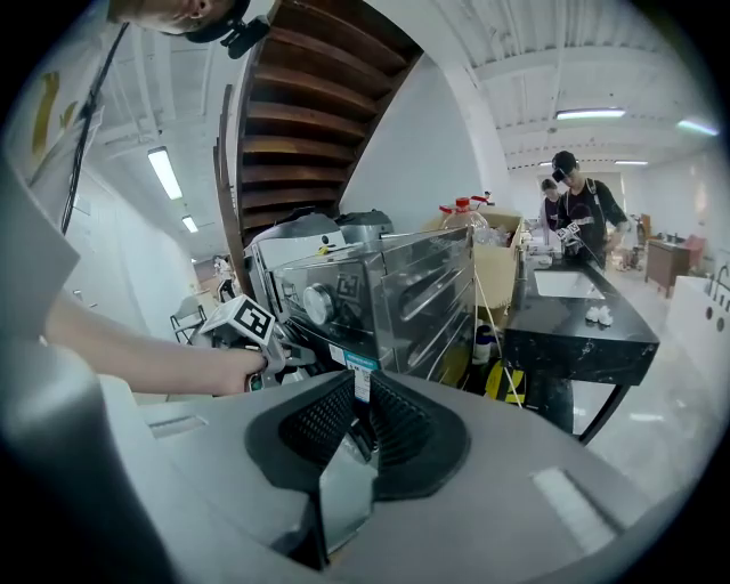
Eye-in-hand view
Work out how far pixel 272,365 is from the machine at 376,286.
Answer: 17.8 centimeters
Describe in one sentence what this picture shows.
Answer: A fisheye view from a gripper shows its dark ribbed fingers in front of a shiny metal appliance, with a person's arm at the left, a staircase behind, and people standing near a dark countertop in a white room.
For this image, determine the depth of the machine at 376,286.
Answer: 19.9 centimeters
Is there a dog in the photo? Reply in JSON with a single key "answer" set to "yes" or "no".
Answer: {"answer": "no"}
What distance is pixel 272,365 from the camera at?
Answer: 21.2 centimeters
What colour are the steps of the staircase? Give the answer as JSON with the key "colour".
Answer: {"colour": "brown"}
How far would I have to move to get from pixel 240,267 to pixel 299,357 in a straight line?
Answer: 178.6 centimeters
